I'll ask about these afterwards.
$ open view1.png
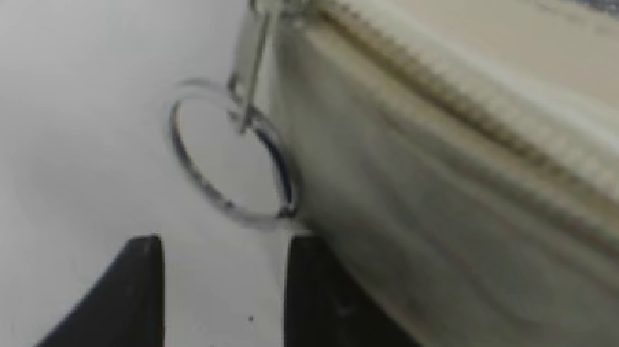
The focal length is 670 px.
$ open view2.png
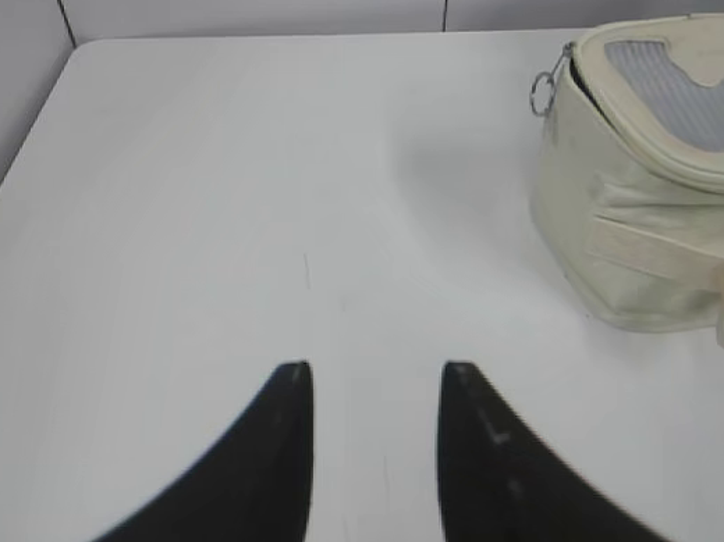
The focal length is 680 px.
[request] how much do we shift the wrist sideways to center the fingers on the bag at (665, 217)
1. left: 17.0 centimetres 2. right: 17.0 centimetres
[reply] 2
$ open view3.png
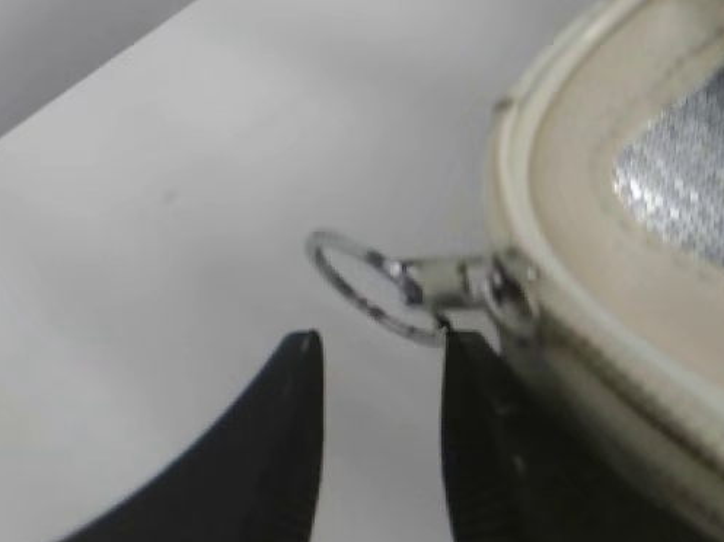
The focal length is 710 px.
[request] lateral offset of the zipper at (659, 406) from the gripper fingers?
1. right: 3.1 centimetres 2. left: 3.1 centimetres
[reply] 1
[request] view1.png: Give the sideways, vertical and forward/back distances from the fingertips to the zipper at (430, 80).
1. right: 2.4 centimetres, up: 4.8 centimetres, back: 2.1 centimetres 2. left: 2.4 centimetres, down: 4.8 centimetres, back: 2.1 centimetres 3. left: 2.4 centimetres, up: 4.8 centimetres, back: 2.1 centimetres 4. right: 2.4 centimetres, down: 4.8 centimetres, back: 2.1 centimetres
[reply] 1
